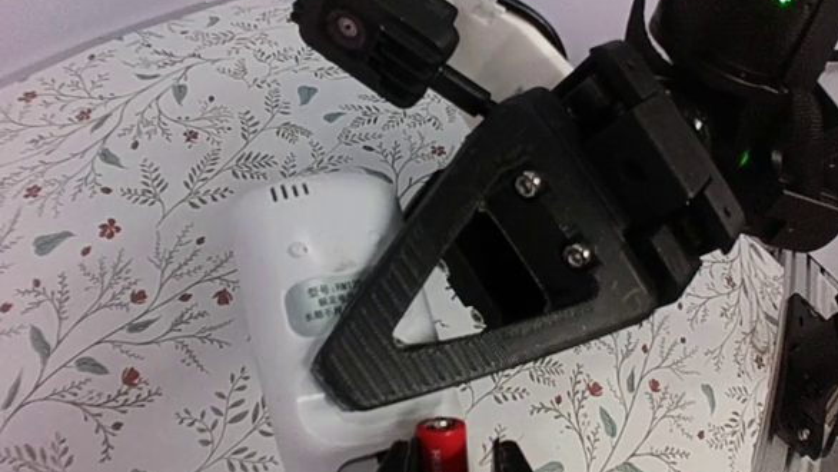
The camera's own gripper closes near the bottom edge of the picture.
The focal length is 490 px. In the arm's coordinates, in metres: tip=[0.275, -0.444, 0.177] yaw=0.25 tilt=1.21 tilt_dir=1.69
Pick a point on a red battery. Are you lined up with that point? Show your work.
Red battery: at (444, 434)
Spot straight below the gripper: (455, 464)
Error right in the image ≈ -0.006 m
Error up in the image ≈ 0.004 m
Image right, in the arm's axes = (cos(yaw), sin(yaw)) = (cos(0.25), sin(0.25)) = (0.969, 0.247)
Image up, in the arm's axes = (-sin(yaw), cos(yaw)) = (-0.247, 0.969)
Move = error right × image right + error up × image up = -0.006 × (0.969, 0.247) + 0.004 × (-0.247, 0.969) = (-0.007, 0.002) m
New position = tip + move = (0.275, -0.444) + (-0.007, 0.002) = (0.268, -0.442) m
Distance to move = √((-0.007)² + 0.002²) = 0.007 m
Lined up (within 0.02 m)? 0.007 < 0.02, so yes
